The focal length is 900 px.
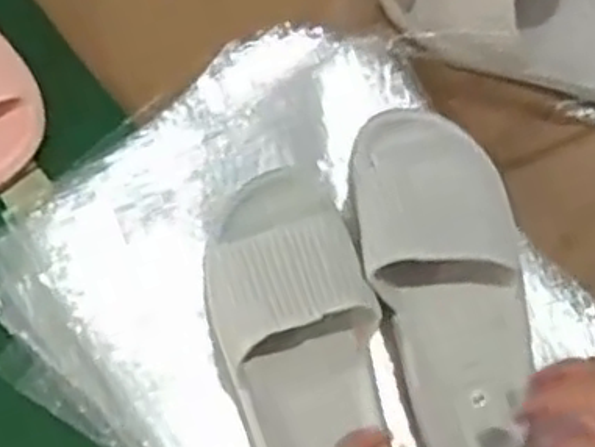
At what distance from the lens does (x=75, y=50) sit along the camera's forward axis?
2.562ft

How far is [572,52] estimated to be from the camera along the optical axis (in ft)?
2.377

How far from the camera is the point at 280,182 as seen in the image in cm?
71.4

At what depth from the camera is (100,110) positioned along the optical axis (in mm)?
771

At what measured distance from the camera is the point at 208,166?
0.717m

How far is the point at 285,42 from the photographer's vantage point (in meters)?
0.750

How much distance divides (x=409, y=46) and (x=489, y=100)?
0.079 m

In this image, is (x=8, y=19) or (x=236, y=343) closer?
(x=236, y=343)

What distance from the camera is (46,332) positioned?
69.6 cm

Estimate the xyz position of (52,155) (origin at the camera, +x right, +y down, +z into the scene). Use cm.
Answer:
(-19.5, -5.4, 75.9)

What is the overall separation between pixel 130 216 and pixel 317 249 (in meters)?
0.146

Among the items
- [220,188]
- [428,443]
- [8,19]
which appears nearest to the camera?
[428,443]

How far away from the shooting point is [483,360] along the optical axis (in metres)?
0.628

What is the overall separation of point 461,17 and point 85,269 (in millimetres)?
349

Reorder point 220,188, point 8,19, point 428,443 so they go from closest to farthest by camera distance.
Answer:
1. point 428,443
2. point 220,188
3. point 8,19

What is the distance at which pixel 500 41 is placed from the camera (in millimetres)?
712

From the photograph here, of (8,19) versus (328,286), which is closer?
(328,286)

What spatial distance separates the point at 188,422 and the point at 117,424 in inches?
2.28

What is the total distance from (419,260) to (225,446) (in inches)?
7.61

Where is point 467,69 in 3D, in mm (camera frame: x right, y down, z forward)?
(140, -126, 727)

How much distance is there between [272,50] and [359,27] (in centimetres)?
7.8

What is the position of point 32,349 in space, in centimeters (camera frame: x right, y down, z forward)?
(-19.8, 9.6, 70.5)

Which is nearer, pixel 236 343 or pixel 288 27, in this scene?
pixel 236 343
